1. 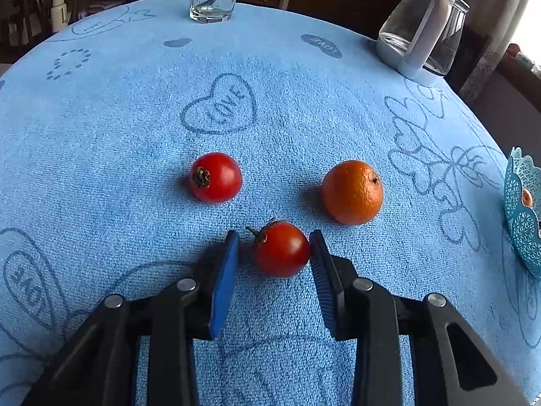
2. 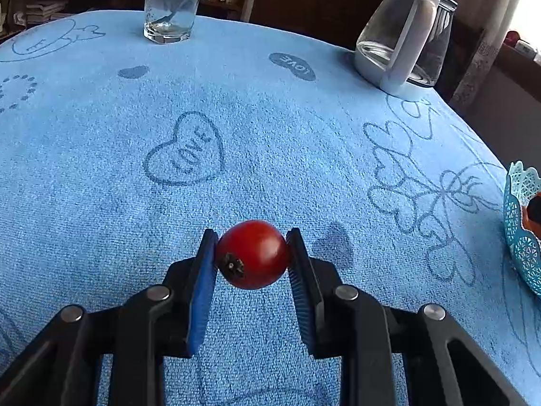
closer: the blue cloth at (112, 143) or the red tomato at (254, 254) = the red tomato
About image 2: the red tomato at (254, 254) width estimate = 1.1 inches
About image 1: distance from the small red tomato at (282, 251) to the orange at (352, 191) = 2.1 inches
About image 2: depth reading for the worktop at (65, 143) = 7.2 inches
